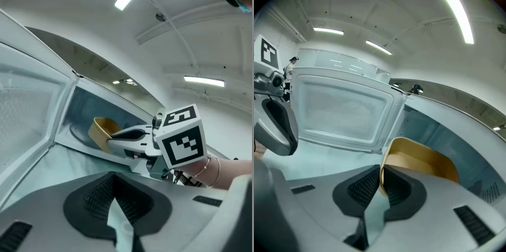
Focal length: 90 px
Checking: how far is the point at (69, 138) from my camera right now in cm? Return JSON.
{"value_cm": 27.6}

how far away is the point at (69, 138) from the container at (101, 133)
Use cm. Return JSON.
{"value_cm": 15.7}

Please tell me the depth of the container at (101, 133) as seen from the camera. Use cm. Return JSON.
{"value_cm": 21.3}

